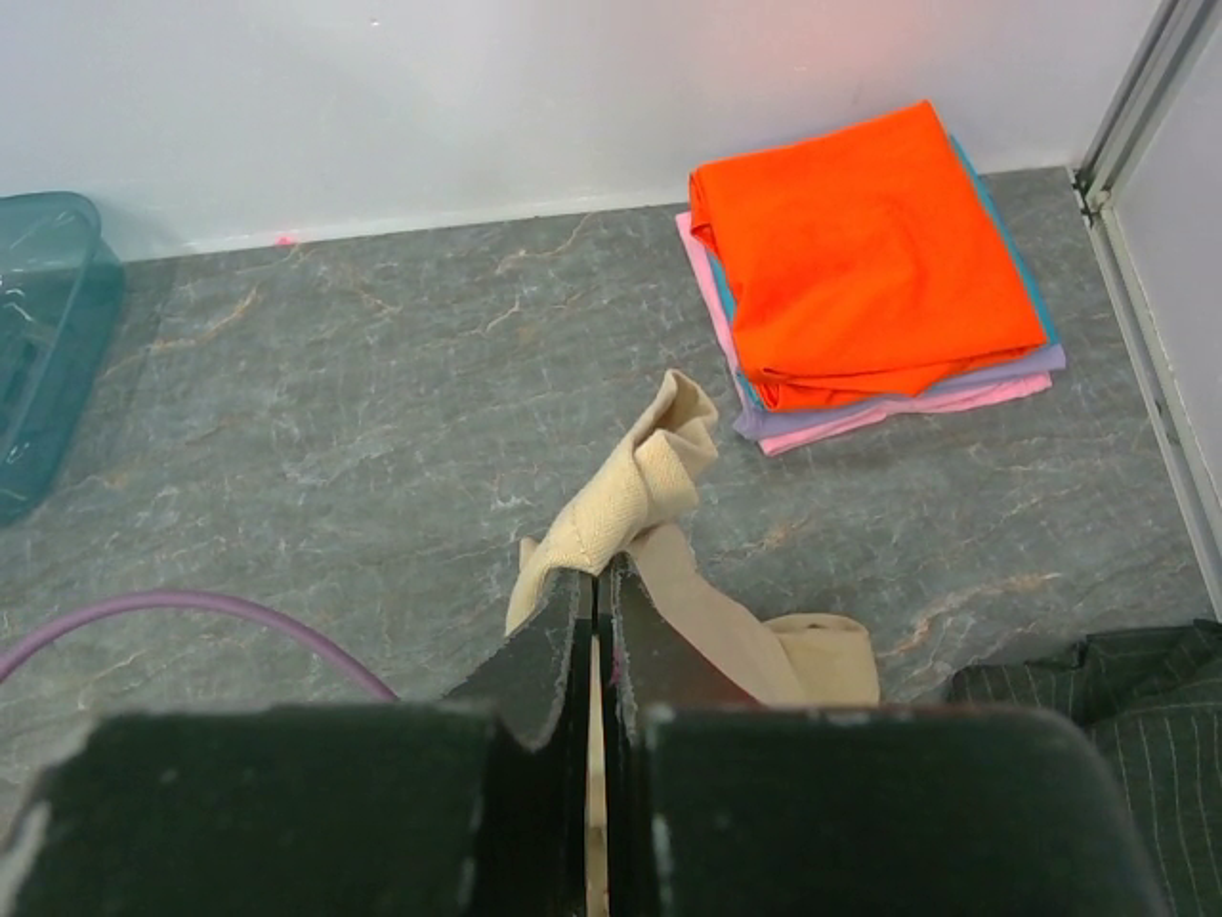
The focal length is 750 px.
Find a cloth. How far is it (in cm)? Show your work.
Location: (854, 234)
Edges: (738, 305), (988, 217)
Span in pixels = √((988 - 738)² + (305 - 217)²) = 265 px
True span ≈ 18.9 cm
Depth = focal length × true span / span in pixels = 750 × 18.9 / 265 = 53.5 cm
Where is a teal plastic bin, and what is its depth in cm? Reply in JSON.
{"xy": [35, 291], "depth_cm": 79.0}
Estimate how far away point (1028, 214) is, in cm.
62.3
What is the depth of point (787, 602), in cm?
51.2
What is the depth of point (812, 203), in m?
0.57
